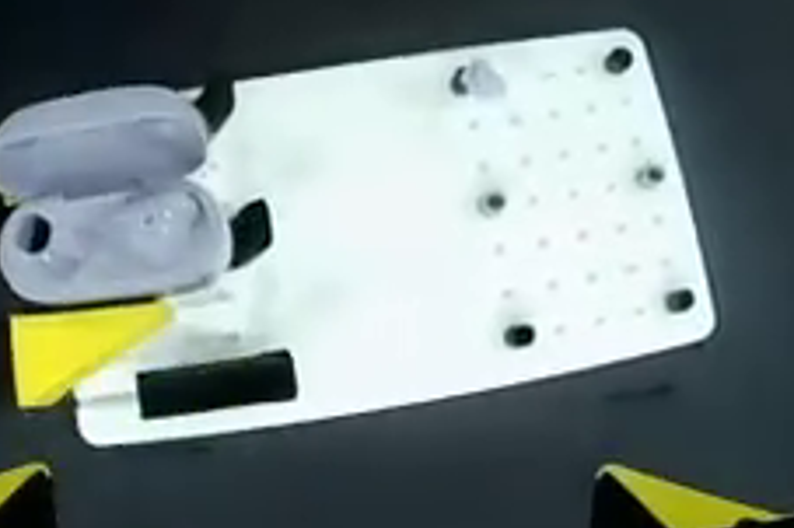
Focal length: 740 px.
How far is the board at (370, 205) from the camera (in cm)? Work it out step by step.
Real span ≈ 15.9 cm
Edges: (348, 64), (402, 402)
Span in the image = √((402 - 348)² + (402 - 64)²) = 342 px
Depth = focal length × real span / span in the image = 740 × 15.9 / 342 = 34.4 cm
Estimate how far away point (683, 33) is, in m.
0.362
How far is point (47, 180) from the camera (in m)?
0.147
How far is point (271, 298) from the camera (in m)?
0.324
